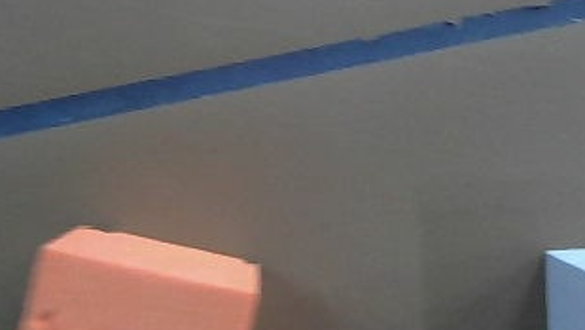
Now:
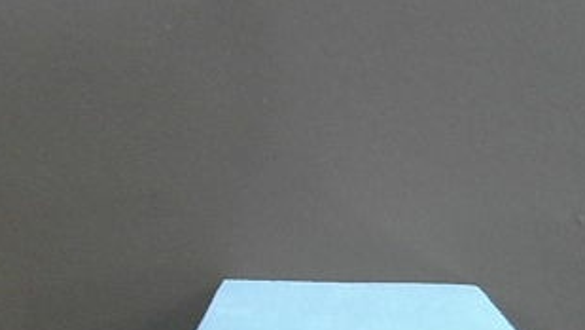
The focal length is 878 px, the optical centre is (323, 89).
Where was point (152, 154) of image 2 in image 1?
[495, 174]
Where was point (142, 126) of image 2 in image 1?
[488, 156]
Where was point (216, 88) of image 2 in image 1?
[532, 128]
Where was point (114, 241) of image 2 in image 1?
[476, 231]
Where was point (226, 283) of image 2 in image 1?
[549, 253]
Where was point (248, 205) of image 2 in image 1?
[557, 202]
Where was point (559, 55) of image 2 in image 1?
out of view
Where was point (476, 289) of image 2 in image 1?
out of view
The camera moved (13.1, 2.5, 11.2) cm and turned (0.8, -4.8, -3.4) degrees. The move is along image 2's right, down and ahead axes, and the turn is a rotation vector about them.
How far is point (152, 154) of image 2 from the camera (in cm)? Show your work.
In image 1: (495, 174)
Lens distortion: small
Without the rotation = (495, 174) rotated by (-0.8, 4.8, 3.4) degrees = (567, 201)
Parallax in x = 567 - 152 = 415 px
Pixels from centre = 567 - 323 = 244 px
Depth = (focal length * move right - pixels from centre * move ahead) / parallax = (878 * 13.1 - 244 * 11.2) / 415 = (11501.8 - 2732.8) / 415 = 8769 / 415 = 21.1 cm
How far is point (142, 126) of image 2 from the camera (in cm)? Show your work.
In image 1: (488, 156)
Lens distortion: small
Without the rotation = (488, 156) rotated by (-0.8, 4.8, 3.4) degrees = (561, 182)
Parallax in x = 561 - 142 = 419 px
Pixels from centre = 561 - 323 = 238 px
Depth = (focal length * move right - pixels from centre * move ahead) / parallax = (878 * 13.1 - 238 * 11.2) / 419 = (11501.8 - 2665.6) / 419 = 8836.2 / 419 = 21.1 cm
